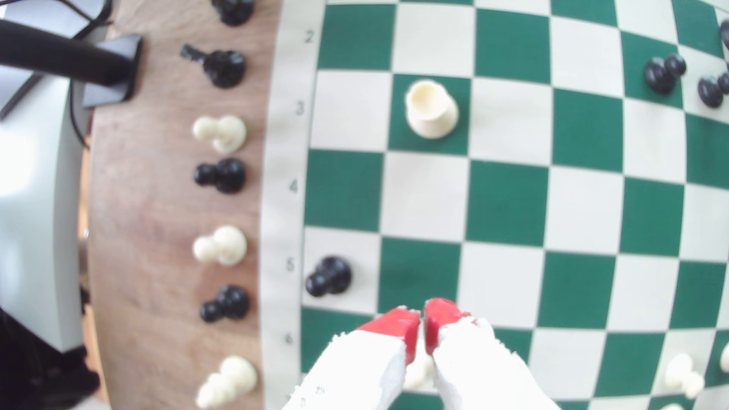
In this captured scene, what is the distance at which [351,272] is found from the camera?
214 mm

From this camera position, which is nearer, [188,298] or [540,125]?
[540,125]

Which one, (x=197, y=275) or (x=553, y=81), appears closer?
(x=553, y=81)

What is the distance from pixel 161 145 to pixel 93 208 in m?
0.07

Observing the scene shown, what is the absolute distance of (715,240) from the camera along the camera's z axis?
18.1 centimetres

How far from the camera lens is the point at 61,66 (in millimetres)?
175

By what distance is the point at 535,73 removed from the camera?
0.638 ft

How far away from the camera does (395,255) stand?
0.21 metres

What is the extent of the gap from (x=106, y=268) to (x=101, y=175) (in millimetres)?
59

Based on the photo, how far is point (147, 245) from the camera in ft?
0.78

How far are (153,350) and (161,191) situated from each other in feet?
0.32

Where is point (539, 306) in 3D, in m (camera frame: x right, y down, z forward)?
(0.071, 0.042, 0.201)

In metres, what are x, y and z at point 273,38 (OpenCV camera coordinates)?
(-0.055, -0.089, 0.215)

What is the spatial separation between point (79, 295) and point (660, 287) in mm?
395

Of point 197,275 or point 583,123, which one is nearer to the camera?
point 583,123

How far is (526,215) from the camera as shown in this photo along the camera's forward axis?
0.20m

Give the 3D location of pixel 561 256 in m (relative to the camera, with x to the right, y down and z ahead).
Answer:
(0.080, 0.019, 0.197)

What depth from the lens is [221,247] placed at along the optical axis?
0.682ft

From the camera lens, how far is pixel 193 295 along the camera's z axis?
0.766 feet

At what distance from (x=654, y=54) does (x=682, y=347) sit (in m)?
0.15

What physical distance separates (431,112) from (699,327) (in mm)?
180
